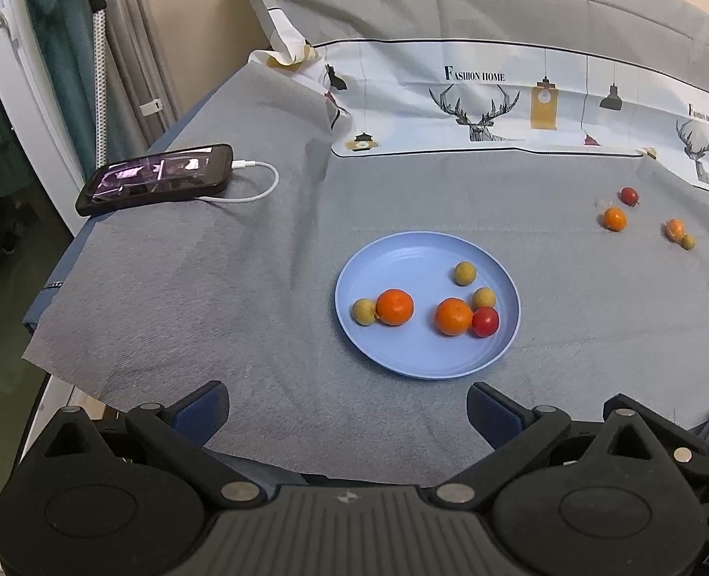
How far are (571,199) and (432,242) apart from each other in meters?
0.285

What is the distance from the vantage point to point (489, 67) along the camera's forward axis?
0.592 meters

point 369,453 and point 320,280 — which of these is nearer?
point 369,453

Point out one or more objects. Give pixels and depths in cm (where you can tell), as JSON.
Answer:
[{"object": "light blue plate", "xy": [410, 258], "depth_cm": 43.7}, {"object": "white cable", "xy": [271, 188]}, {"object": "small yellow-green fruit", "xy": [689, 242]}, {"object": "red tomato", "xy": [484, 321], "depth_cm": 35.2}, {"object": "white printed cloth", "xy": [509, 99], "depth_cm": 63.1}, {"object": "black phone", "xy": [155, 177], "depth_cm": 30.2}]

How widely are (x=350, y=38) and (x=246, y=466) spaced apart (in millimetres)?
700

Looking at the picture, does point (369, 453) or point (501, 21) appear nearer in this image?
point (369, 453)

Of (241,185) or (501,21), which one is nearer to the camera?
(241,185)

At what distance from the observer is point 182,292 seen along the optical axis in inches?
9.94

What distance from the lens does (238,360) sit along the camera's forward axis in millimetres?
266

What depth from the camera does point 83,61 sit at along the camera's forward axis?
0.517 meters

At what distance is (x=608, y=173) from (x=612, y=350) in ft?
1.313

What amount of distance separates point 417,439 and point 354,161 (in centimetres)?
46.7

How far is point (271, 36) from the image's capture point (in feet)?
1.597

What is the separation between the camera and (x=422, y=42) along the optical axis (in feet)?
1.887

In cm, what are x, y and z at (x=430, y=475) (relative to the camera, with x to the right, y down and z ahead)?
(6.6, 16.2, 28.5)

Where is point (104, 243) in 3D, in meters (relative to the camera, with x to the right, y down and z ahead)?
(-0.206, -0.038, 0.250)

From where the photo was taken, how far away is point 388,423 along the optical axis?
31.6 cm

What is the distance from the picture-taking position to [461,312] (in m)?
0.353
